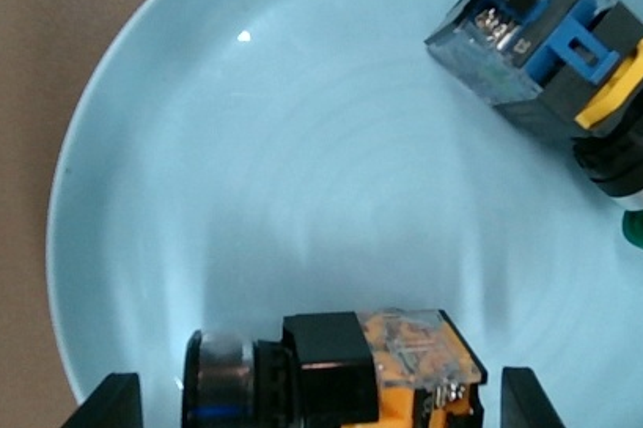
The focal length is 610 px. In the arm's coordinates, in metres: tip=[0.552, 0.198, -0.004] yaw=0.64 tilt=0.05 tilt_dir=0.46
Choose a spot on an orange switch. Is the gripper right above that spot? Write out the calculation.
Orange switch: pixel (335, 400)
Going straight down, the gripper lands at: (324, 383)
Offset right in the picture ~ 0.003 m
Offset up in the picture ~ 0.011 m (measured in the arm's xy plane; from this camera angle, the point appears below the landing spot)
Picture right, in the arm's axes = (cos(yaw), sin(yaw)) = (cos(0.64), sin(0.64)) = (0.802, 0.597)
Picture up, in the arm's axes = (-sin(yaw), cos(yaw)) = (-0.597, 0.802)
Move = offset right * picture right + offset up * picture up = 0.003 * (0.802, 0.597) + 0.011 * (-0.597, 0.802) = (-0.004, 0.011) m
Goal = tip + move = (0.552, 0.198) + (-0.004, 0.011) = (0.548, 0.209) m
Distance to move = sqrt((-0.004)**2 + 0.011**2) = 0.012 m
Lined up (within 0.02 m)? 0.012 < 0.02, so yes
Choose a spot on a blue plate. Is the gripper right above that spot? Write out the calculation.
Blue plate: pixel (329, 178)
Going straight down, the gripper lands at: (324, 383)
Offset right in the picture ~ 0.003 m
Offset up in the picture ~ 0.055 m
Picture right, in the arm's axes = (cos(yaw), sin(yaw)) = (cos(0.64), sin(0.64)) = (0.802, 0.597)
Picture up, in the arm's axes = (-sin(yaw), cos(yaw)) = (-0.597, 0.802)
Move = offset right * picture right + offset up * picture up = 0.003 * (0.802, 0.597) + 0.055 * (-0.597, 0.802) = (-0.030, 0.046) m
Goal = tip + move = (0.552, 0.198) + (-0.030, 0.046) = (0.522, 0.244) m
Distance to move = sqrt((-0.030)**2 + 0.046**2) = 0.055 m
Lined up (within 0.02 m)? 0.055 >= 0.02, so no
